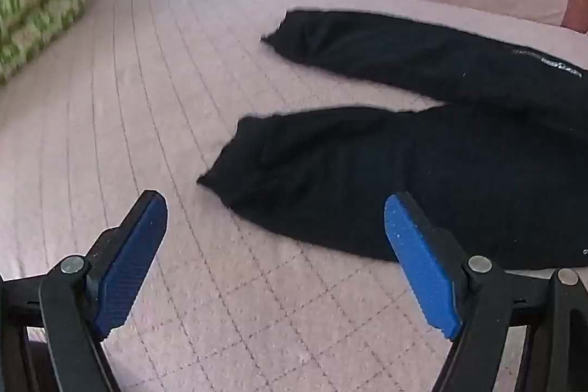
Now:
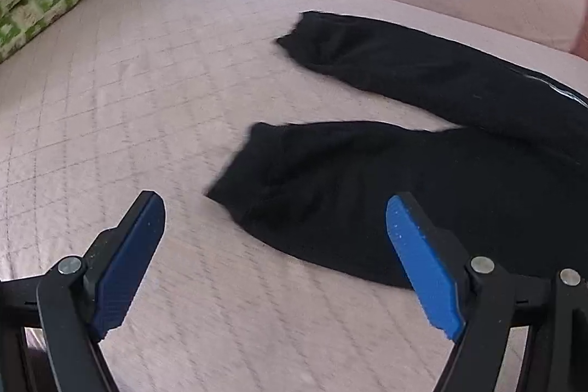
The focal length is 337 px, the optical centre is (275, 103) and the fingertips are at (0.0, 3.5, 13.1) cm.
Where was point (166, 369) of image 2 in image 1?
[167, 353]
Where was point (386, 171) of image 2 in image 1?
[376, 153]
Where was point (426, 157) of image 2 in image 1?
[417, 137]
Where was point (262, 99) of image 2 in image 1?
[253, 94]
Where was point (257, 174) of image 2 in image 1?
[247, 162]
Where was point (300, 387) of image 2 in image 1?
[298, 366]
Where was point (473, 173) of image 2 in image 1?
[465, 148]
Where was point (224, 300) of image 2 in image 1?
[220, 283]
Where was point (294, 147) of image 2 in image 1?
[283, 135]
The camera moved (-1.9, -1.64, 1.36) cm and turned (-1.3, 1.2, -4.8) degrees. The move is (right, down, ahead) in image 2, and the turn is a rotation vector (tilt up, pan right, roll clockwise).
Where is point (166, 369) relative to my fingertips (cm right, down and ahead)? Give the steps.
In image 1: (167, 353)
Lens distortion: too large to triangulate
Depth ≈ 16.4 cm
Right of the camera ≈ -7.3 cm
Down from the camera ≈ 17.7 cm
From the fingertips = (right, down, depth) - fingertips = (-7.3, 17.7, 16.4) - (0.0, 3.5, 13.1) = (-7.3, 14.2, 3.3) cm
Would closing now pinch that exact spot? no
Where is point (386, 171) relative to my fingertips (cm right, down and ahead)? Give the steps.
In image 1: (376, 153)
Lens distortion: too large to triangulate
Depth ≈ 29.4 cm
Right of the camera ≈ 10.2 cm
Down from the camera ≈ 6.2 cm
From the fingertips = (right, down, depth) - fingertips = (10.2, 6.2, 29.4) - (0.0, 3.5, 13.1) = (10.2, 2.7, 16.3) cm
Would closing now pinch that exact spot? no
